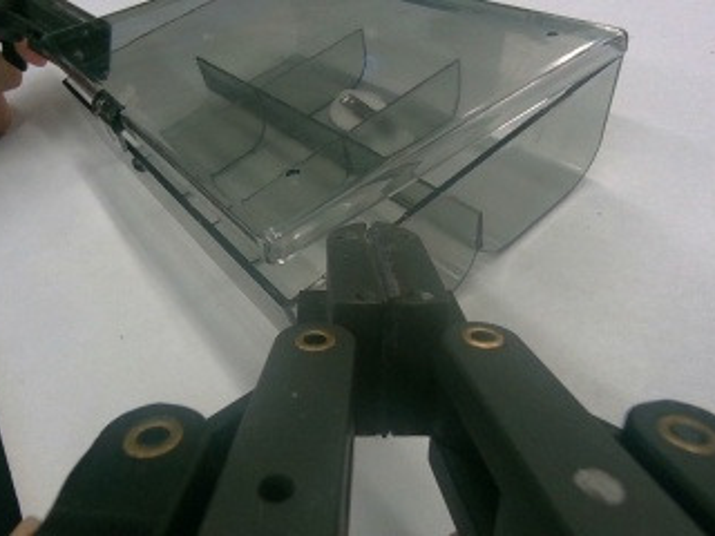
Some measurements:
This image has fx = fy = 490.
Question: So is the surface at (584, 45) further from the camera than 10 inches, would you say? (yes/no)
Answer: no

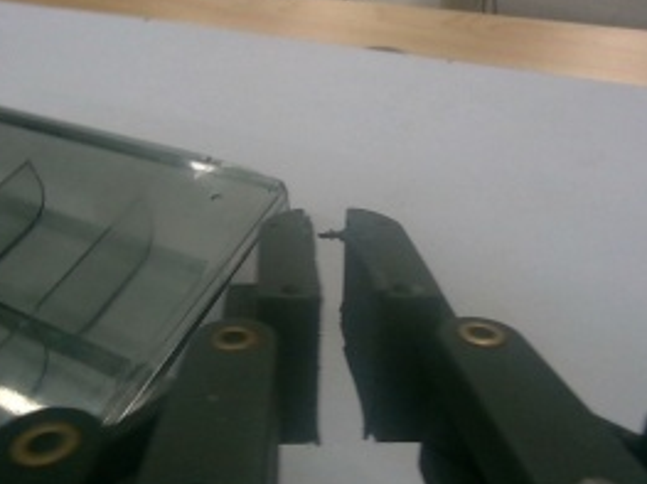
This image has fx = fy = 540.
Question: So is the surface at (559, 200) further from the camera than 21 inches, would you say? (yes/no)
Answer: no

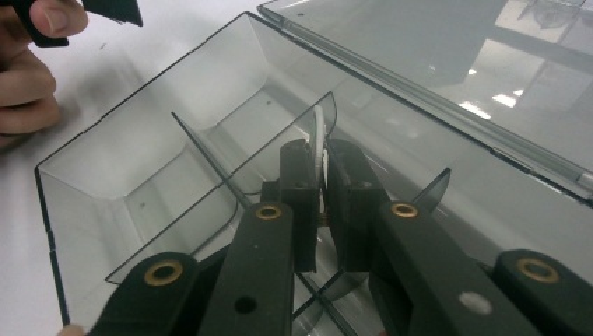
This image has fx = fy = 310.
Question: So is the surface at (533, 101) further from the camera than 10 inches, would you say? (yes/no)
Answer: no

